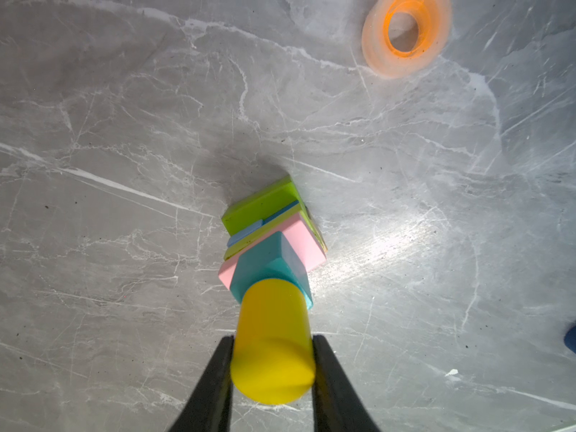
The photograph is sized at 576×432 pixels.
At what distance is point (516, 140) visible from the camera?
202 millimetres

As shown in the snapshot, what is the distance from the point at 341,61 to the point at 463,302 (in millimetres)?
234

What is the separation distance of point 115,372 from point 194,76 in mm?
301

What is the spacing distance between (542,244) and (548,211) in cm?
2.9

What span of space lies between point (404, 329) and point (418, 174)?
14.6 cm

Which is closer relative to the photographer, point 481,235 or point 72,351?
point 481,235

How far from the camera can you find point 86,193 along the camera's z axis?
202 mm

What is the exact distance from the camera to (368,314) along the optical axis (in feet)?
0.81

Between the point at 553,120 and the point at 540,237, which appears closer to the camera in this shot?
the point at 553,120

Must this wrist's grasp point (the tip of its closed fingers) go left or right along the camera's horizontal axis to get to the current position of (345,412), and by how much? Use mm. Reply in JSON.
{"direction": "right", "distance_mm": 21}

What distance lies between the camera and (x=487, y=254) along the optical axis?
0.23 meters

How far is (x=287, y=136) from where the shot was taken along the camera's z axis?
194 millimetres

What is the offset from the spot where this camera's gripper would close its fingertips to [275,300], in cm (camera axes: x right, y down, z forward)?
(0.2, -1.8, 0.2)

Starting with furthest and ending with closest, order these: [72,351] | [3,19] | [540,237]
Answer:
[72,351]
[540,237]
[3,19]

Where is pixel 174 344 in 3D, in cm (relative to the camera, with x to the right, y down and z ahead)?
(-12.2, 12.7, 25.1)

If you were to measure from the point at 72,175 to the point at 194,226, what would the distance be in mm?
111

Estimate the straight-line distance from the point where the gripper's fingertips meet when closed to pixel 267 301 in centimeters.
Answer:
1.8

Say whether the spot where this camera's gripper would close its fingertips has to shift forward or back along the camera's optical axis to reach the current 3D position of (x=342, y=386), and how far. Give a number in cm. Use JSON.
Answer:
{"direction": "back", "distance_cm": 2.5}

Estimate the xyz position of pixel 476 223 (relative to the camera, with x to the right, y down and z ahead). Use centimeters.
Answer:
(16.2, 0.5, 22.1)

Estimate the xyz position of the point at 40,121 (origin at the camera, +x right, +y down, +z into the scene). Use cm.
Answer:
(-20.3, -7.2, 18.4)

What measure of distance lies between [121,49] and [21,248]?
200mm

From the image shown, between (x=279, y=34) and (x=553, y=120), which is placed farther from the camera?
(x=553, y=120)

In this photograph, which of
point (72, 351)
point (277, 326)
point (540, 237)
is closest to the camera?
point (277, 326)

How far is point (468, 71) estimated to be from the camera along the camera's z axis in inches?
7.33

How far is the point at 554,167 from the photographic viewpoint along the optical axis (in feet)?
0.69

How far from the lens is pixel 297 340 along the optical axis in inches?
3.33

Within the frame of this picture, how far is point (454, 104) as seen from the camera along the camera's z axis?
192mm
